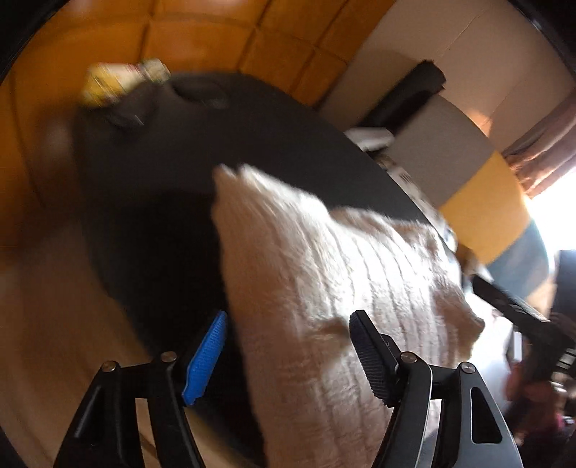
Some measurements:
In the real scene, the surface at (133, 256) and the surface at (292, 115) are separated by 43 centimetres, point to point.
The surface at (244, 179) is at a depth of 15 centimetres.
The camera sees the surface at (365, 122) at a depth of 92 centimetres.
